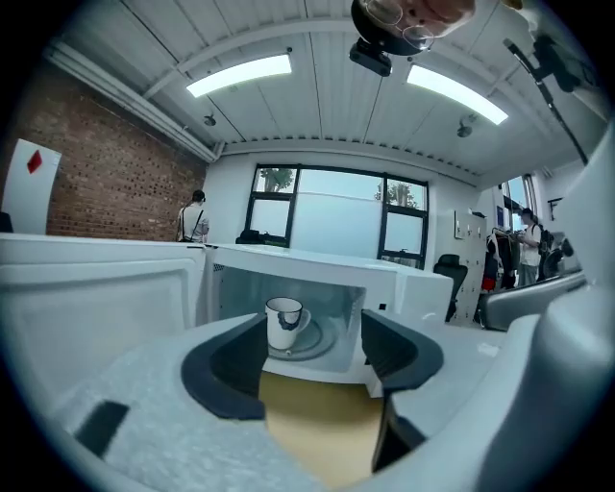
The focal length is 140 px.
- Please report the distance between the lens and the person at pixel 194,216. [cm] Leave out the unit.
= 161.3
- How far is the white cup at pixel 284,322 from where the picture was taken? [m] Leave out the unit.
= 0.265
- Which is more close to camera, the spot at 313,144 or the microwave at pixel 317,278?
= microwave at pixel 317,278
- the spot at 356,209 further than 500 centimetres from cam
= Nope.
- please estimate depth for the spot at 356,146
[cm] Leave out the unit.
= 209.8
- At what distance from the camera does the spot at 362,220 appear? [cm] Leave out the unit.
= 250.6
